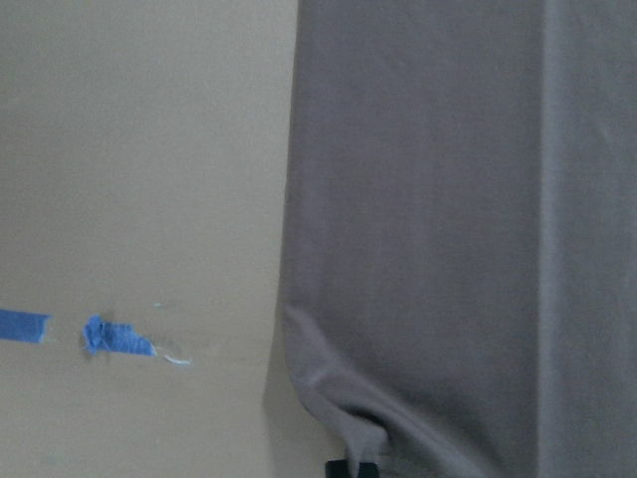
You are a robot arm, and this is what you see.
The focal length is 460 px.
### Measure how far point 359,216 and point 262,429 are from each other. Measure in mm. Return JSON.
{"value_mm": 89}

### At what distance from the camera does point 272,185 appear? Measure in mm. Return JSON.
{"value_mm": 179}

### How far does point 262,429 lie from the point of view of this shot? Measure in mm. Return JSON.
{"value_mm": 172}

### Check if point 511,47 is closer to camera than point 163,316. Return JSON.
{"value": false}

